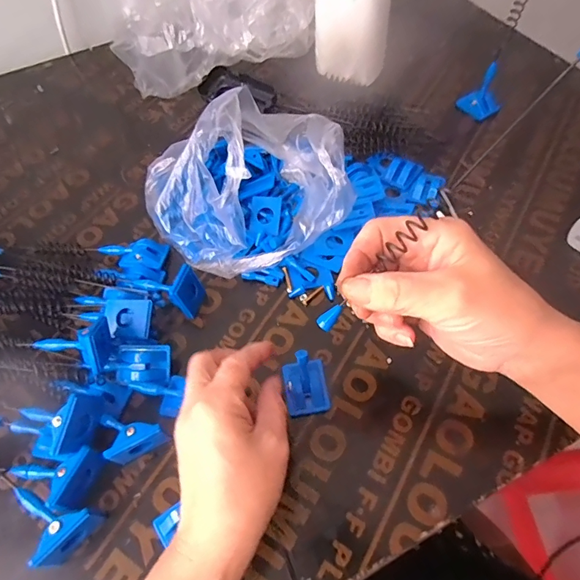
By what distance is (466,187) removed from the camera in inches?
18.38

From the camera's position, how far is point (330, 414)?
0.343m

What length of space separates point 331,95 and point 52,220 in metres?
0.376

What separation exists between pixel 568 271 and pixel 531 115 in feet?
0.749

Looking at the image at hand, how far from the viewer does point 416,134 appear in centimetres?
49.6

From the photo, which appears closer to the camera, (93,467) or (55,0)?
(93,467)

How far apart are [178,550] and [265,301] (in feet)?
0.724

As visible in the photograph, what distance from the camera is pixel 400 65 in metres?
0.595

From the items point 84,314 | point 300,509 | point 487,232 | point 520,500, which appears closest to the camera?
point 300,509

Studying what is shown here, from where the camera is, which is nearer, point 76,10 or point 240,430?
point 240,430

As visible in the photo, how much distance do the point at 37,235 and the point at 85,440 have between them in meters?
0.262

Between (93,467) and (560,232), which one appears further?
(560,232)

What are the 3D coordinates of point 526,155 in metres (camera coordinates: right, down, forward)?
(0.271, -0.154, 0.484)

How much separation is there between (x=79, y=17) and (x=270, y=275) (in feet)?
1.883

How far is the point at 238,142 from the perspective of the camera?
0.360 meters

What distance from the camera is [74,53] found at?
68.1 centimetres

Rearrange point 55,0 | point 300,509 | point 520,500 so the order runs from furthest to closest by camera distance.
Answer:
1. point 520,500
2. point 55,0
3. point 300,509

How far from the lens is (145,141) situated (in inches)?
21.46

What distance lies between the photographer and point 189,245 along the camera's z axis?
1.392 feet

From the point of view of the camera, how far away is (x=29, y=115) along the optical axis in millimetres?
585

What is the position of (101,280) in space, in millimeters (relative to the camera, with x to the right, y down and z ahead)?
(-181, -9, 405)

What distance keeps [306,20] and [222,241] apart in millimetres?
322

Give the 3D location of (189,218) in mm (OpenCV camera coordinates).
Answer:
(-100, -71, 422)
